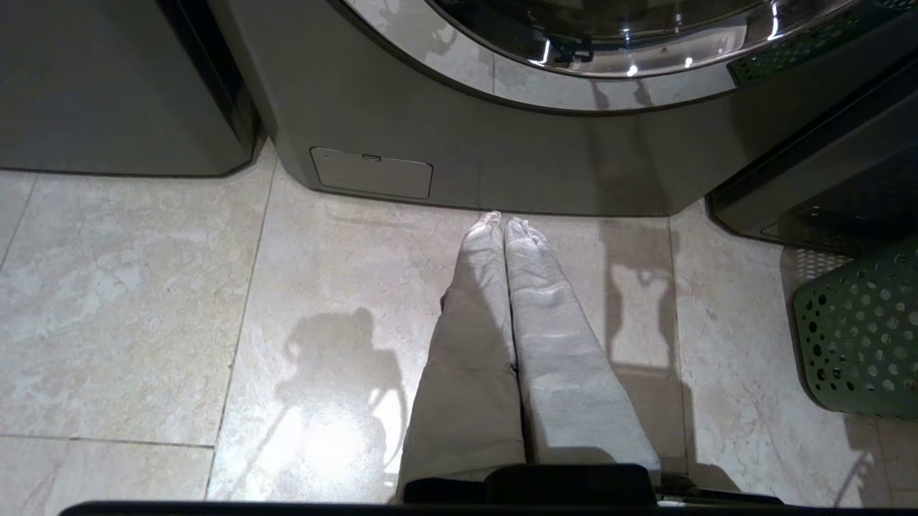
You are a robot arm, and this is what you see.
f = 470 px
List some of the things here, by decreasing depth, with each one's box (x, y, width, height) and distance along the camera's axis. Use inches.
green plastic laundry basket: [793, 236, 125, 184], 25.4 in
gray front-load washing machine: [0, 0, 258, 176], 20.4 in
gray front-load washing machine: [211, 0, 707, 216], 19.1 in

